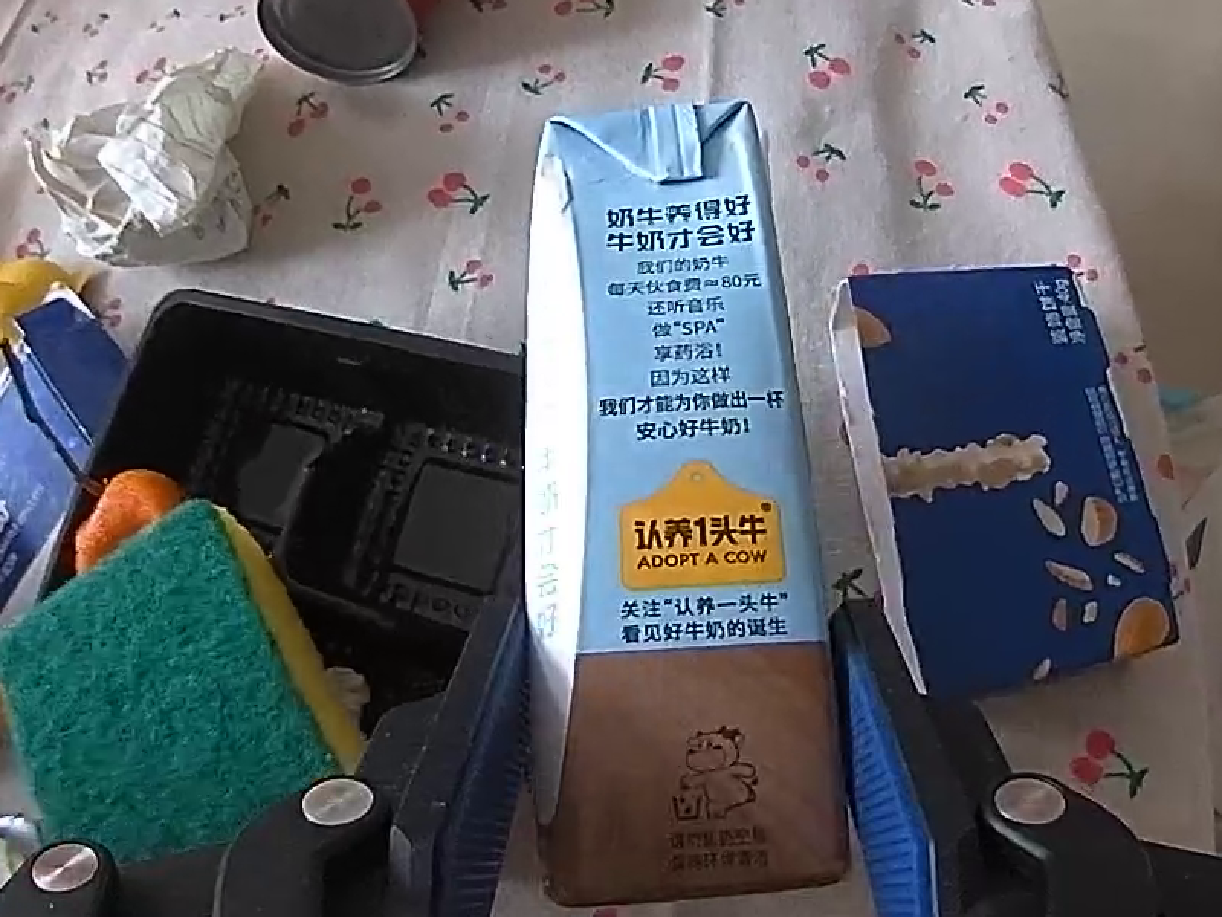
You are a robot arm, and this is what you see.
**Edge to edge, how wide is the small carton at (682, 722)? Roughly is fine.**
36 mm

